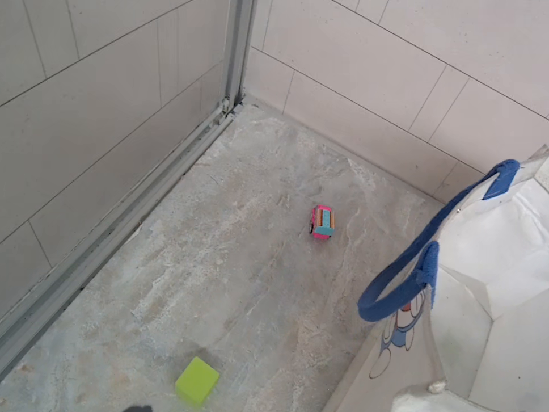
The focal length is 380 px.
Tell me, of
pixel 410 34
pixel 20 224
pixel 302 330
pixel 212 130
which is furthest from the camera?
pixel 212 130

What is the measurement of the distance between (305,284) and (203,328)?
0.126 metres

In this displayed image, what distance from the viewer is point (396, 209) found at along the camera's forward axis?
1.881 ft

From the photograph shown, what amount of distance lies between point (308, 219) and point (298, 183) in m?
0.061

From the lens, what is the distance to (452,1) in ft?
1.480

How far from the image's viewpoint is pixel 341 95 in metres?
0.614

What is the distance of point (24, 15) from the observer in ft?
0.985

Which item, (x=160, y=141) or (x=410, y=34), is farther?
(x=160, y=141)

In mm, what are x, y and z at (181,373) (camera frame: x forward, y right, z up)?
(401, -87, -153)

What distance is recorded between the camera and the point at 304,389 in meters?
0.409

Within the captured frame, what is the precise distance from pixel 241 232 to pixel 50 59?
0.256 meters

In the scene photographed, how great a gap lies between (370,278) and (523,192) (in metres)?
0.213

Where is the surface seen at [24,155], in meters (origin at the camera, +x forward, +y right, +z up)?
(0.365, -0.207, 0.041)

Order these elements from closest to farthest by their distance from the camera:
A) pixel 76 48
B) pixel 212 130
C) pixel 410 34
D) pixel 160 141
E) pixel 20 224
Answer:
1. pixel 76 48
2. pixel 20 224
3. pixel 410 34
4. pixel 160 141
5. pixel 212 130

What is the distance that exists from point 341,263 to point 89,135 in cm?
31.8

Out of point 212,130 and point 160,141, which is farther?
point 212,130

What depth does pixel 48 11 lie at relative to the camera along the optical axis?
31.7 cm

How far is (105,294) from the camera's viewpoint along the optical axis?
0.435 meters

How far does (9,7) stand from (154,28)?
16.8cm

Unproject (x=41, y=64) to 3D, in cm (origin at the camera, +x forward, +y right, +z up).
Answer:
(33.5, -17.9, 10.5)

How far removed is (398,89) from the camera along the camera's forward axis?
561 mm

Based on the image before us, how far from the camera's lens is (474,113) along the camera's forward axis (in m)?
0.527

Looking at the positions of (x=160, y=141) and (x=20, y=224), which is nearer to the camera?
(x=20, y=224)
